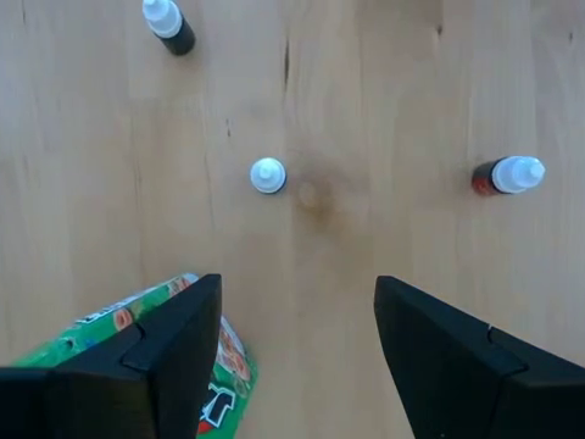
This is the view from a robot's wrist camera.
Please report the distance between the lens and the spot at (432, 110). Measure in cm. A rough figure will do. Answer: Approximately 23cm
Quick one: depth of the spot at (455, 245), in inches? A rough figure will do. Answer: Approximately 9in
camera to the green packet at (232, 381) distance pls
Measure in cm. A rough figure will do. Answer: Approximately 19cm
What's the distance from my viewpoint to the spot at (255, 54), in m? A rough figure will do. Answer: Approximately 0.23m
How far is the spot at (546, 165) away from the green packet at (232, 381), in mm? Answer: Approximately 208mm
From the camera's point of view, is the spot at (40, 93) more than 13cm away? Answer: Yes
